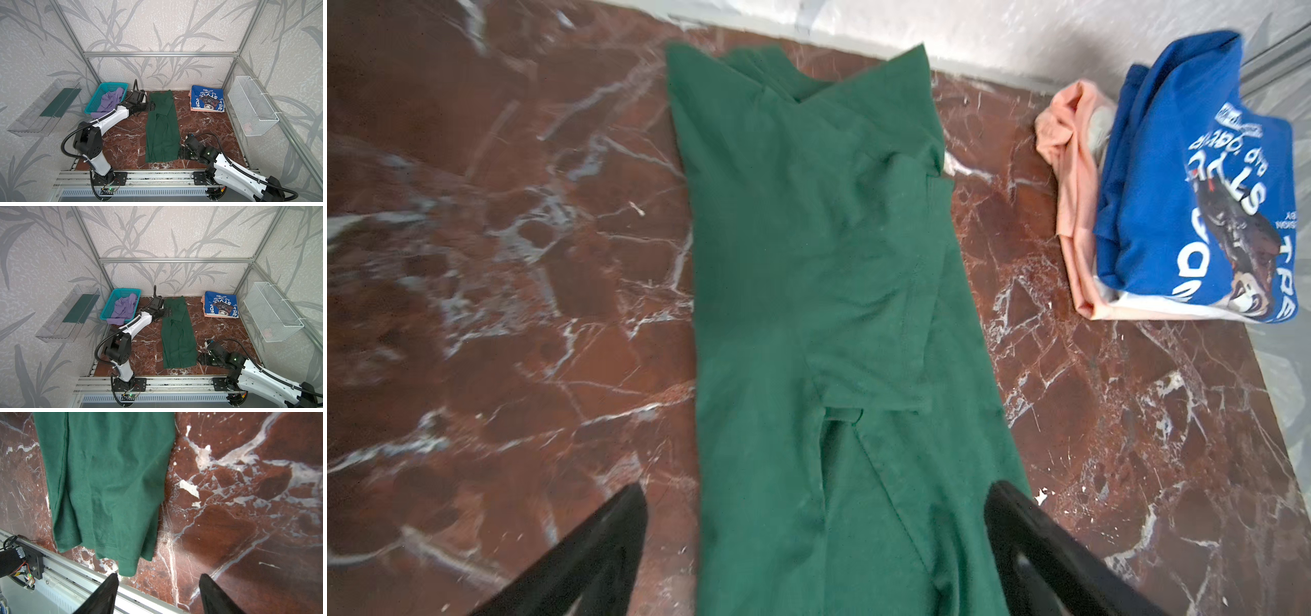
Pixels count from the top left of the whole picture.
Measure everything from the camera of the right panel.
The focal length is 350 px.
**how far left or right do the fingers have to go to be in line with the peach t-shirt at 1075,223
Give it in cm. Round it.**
27 cm to the right.

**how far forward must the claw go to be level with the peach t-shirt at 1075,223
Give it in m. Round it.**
About 0.29 m.

